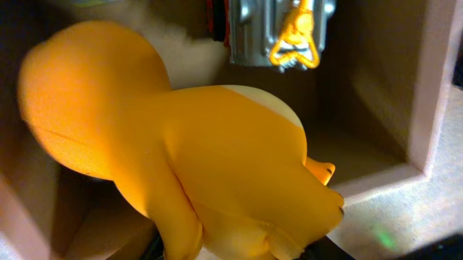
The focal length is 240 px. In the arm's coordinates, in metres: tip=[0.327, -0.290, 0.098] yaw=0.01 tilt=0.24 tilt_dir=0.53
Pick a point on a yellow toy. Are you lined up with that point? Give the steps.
Yellow toy: at (198, 148)
Where the gripper would land: (205, 129)
Gap right in the picture ≈ -0.012 m
Gap up in the picture ≈ 0.035 m, ignoring height (the point only appears below the landing spot because of the viewpoint)
Picture right, in the arm's axes = (cos(yaw), sin(yaw)) = (cos(0.01), sin(0.01)) = (1.000, 0.010)
Picture up, in the arm's axes = (-sin(yaw), cos(yaw)) = (-0.010, 1.000)
Move = gap right × picture right + gap up × picture up = -0.012 × (1.000, 0.010) + 0.035 × (-0.010, 1.000) = (-0.012, 0.035) m
New position = tip + move = (0.327, -0.290) + (-0.012, 0.035) = (0.315, -0.255) m
Distance to move = √((-0.012)² + 0.035²) = 0.037 m
Lined up (within 0.02 m)? 0.037 ≥ 0.02, so no
